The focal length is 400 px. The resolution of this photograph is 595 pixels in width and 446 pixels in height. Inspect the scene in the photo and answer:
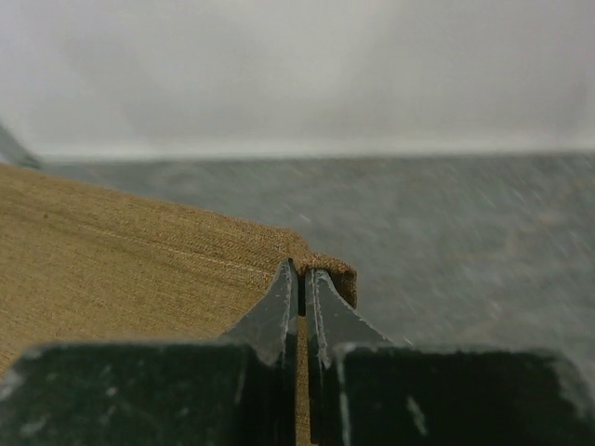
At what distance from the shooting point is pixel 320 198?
591 millimetres

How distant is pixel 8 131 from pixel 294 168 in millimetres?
579

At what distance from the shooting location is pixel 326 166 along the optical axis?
2.059 ft

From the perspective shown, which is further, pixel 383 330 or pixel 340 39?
pixel 340 39

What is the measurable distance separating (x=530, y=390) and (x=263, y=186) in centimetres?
60.5

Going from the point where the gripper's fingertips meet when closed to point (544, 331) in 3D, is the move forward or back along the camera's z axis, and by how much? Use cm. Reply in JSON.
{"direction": "forward", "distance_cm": 26.9}

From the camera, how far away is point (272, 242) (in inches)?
7.12

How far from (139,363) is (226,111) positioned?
649 mm

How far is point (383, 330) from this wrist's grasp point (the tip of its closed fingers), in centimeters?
33.6

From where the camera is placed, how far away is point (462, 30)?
476 mm

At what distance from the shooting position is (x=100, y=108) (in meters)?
0.69

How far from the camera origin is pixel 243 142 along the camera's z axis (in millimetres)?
685

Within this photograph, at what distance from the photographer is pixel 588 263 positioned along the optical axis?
0.45 m

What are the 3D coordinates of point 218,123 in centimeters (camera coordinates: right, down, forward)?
(-12.9, -16.5, 66.7)

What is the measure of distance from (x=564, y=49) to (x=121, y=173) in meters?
0.69

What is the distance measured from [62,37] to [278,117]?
33.4cm

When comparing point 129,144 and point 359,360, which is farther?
point 129,144

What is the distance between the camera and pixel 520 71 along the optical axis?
19.73 inches

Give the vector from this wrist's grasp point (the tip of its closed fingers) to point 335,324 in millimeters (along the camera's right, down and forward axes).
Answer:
(6, 5, -62)

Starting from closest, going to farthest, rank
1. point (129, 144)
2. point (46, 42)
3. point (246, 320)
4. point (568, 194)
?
point (246, 320)
point (568, 194)
point (46, 42)
point (129, 144)

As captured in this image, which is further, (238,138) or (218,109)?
(238,138)

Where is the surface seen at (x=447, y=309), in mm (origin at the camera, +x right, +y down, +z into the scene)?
(171, 99, 453)

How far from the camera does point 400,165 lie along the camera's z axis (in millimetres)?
599

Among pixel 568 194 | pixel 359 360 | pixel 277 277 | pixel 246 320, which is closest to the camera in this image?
pixel 359 360

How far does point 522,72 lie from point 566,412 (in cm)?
57.9

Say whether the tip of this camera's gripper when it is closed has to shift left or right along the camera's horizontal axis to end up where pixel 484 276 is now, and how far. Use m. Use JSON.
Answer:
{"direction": "right", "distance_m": 0.219}

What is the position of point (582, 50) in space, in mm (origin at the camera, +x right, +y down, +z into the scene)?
(340, -206, 466)
